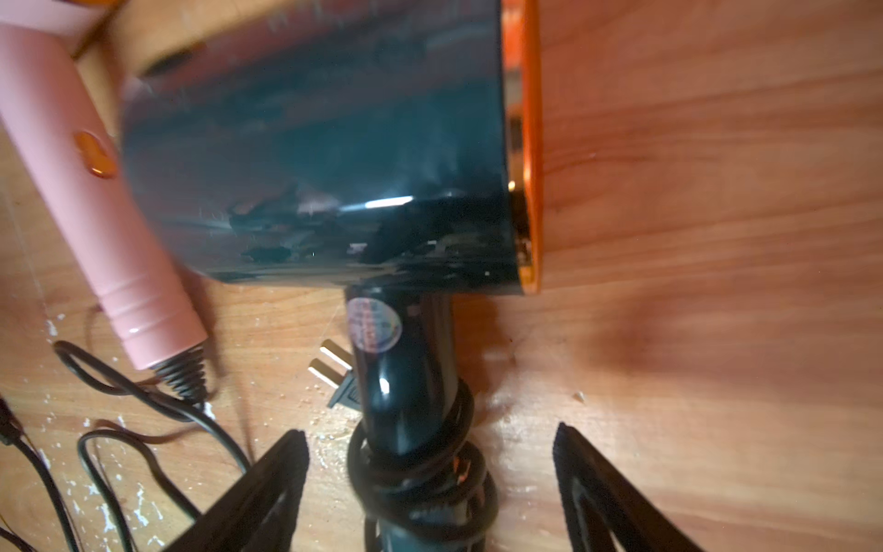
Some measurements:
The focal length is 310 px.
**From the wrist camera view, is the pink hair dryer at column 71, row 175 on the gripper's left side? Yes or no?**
Yes

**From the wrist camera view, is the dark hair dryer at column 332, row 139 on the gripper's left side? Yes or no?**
Yes

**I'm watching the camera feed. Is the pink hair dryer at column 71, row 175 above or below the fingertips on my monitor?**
Above

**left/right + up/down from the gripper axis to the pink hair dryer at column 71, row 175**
Left by 18.3 cm, up by 5.8 cm

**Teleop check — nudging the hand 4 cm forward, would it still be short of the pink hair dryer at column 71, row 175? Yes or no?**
Yes

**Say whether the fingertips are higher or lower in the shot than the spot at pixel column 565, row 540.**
Higher

